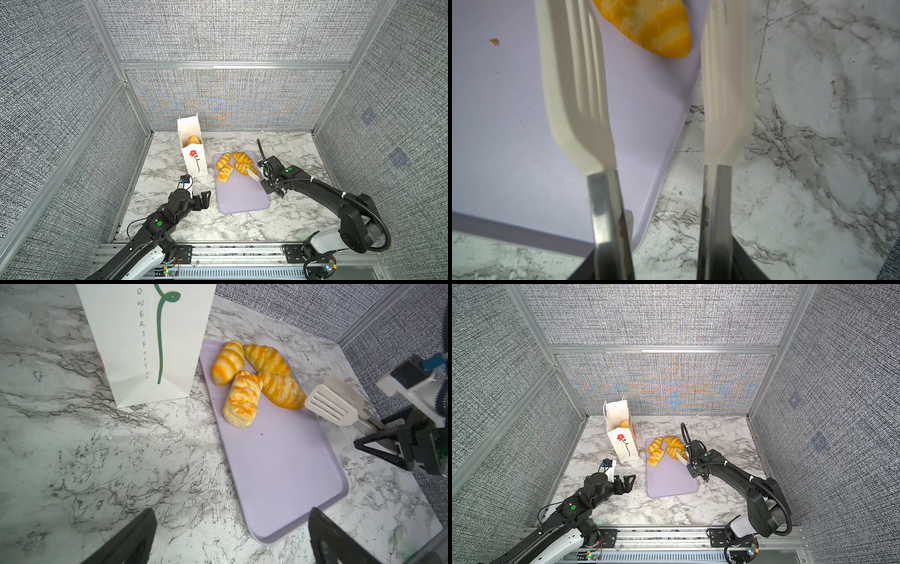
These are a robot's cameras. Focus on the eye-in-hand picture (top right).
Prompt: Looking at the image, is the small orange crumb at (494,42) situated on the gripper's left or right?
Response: left

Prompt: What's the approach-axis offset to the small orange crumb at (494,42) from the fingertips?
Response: ~9.3 cm

